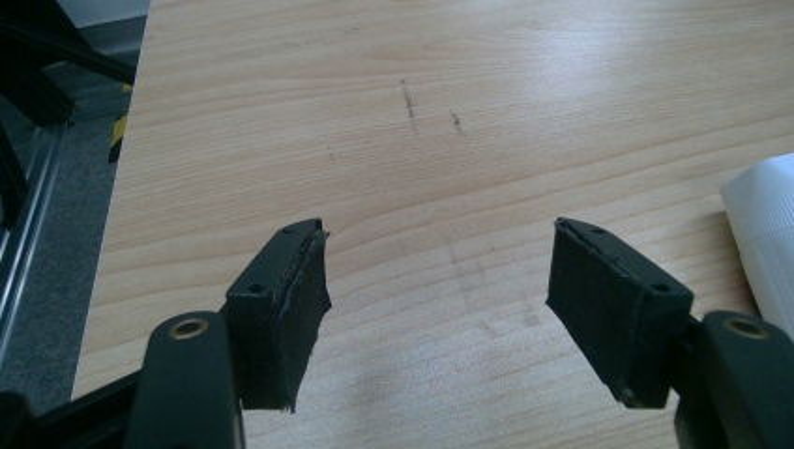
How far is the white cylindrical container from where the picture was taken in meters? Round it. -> 0.13
